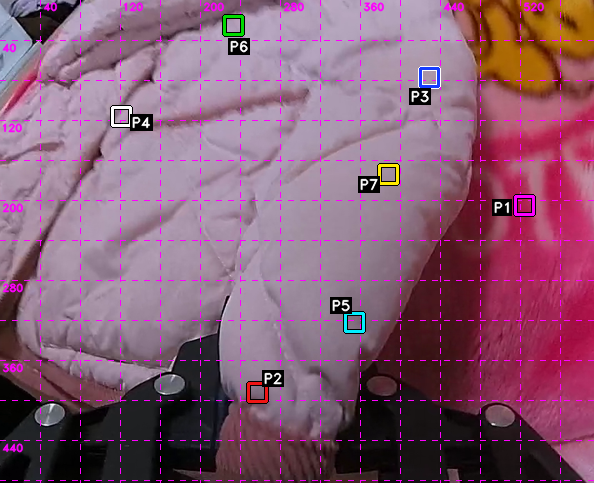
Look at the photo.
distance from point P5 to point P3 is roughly 13.7 cm
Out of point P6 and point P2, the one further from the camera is point P6.
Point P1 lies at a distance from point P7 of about 7.9 cm.
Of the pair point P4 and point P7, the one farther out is point P4.
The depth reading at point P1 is 14.4 cm.
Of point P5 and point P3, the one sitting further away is point P3.
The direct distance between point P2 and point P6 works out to 32.8 cm.
